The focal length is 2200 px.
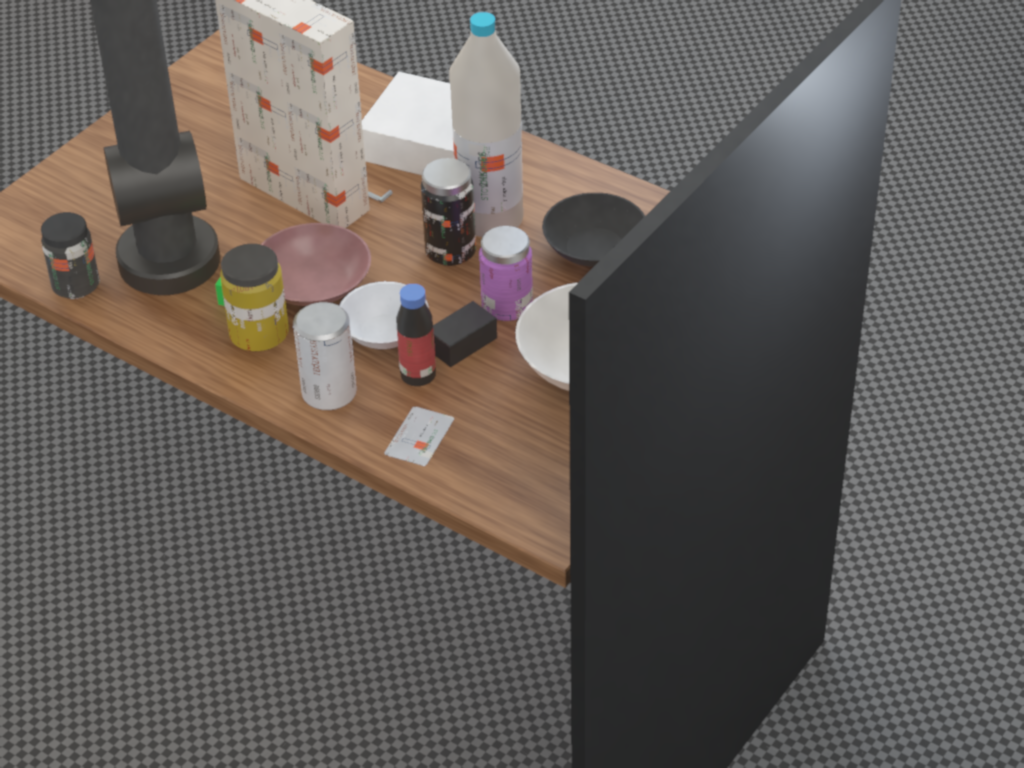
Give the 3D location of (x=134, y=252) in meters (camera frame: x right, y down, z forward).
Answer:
(-0.482, -0.168, 2.812)

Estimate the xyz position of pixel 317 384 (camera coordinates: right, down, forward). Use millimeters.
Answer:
(-231, 1, 2614)

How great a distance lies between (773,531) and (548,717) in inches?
20.88

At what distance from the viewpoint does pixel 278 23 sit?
8.889 feet

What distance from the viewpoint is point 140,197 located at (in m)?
2.704

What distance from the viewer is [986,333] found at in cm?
381.7

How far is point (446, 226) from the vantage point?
2.779m

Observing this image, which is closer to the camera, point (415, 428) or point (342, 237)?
point (415, 428)

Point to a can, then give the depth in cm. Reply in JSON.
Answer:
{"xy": [325, 356], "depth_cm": 258.1}

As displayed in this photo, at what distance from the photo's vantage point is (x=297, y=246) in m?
2.843

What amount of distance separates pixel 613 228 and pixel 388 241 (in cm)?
29.4

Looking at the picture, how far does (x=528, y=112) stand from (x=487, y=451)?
5.949 feet

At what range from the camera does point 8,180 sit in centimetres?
418.2

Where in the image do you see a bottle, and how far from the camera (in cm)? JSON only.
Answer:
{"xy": [415, 337], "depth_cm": 261.7}

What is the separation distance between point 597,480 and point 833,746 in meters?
1.026

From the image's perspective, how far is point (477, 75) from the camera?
2705mm

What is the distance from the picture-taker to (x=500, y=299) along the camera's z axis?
272.3 centimetres

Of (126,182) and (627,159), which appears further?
(627,159)
